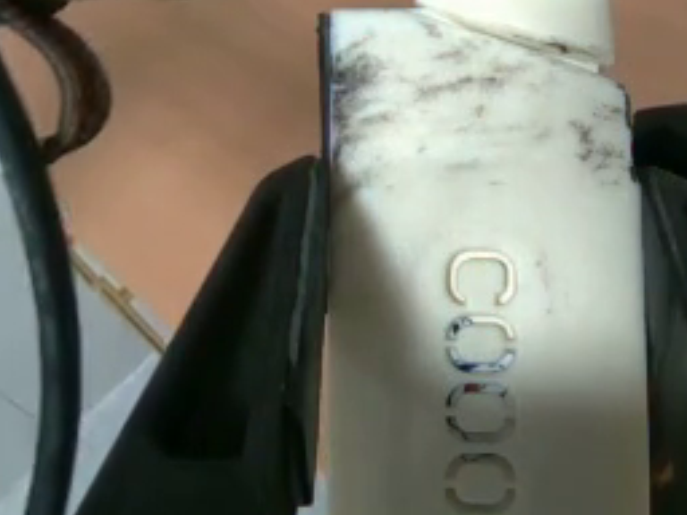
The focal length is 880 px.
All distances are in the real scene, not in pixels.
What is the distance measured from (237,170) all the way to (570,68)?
0.485 meters

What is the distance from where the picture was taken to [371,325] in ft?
0.390

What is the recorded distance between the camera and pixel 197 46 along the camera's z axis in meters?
0.684

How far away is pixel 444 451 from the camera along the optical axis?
0.116 metres

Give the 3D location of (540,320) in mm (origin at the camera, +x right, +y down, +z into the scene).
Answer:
(26, 8, 116)

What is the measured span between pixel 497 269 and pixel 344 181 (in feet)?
0.081

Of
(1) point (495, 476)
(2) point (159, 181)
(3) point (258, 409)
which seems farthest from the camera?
(2) point (159, 181)

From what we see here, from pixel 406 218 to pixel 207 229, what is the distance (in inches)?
18.17

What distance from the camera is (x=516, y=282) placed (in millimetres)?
117

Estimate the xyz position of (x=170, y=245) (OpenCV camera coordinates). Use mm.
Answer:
(-110, -9, 573)

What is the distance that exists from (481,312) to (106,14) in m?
0.690

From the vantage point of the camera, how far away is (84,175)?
631mm

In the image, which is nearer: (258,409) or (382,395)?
(258,409)

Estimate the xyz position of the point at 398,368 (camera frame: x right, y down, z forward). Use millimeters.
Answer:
(7, 15, 118)

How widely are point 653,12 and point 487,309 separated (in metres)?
0.525

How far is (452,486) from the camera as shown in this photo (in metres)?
0.116

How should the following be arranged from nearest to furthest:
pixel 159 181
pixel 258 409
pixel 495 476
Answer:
1. pixel 258 409
2. pixel 495 476
3. pixel 159 181

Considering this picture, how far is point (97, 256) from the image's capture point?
581mm

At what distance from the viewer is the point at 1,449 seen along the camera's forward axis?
147.5 cm

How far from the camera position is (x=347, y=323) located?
12.0 cm

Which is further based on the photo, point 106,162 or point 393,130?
point 106,162

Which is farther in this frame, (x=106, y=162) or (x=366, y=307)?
(x=106, y=162)

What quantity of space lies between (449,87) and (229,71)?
557mm
